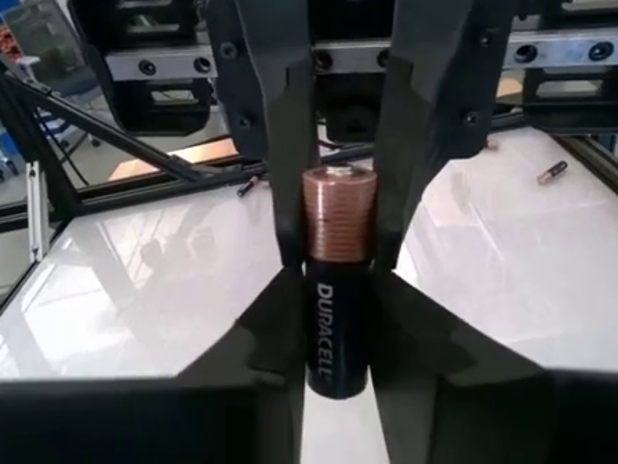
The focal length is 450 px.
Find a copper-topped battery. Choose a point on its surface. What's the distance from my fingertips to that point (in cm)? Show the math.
Where the fingertips would meet: pixel (332, 290), depth ≈ 10.9 cm
Copper-topped battery: pixel (338, 187), depth ≈ 8.4 cm
Forward = object depth − fingertip depth = 8.4 − 10.9 = -2.5 cm
Right of the fingertips ≈ -0.1 cm
Down from the fingertips ≈ -2.4 cm
Total distance = √(forward² + right² + down²) = √((-2.5)² + (-0.1)² + (-2.4)²) = 3.5 cm
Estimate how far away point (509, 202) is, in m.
0.50
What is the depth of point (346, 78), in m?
0.15
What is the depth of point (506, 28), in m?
0.12
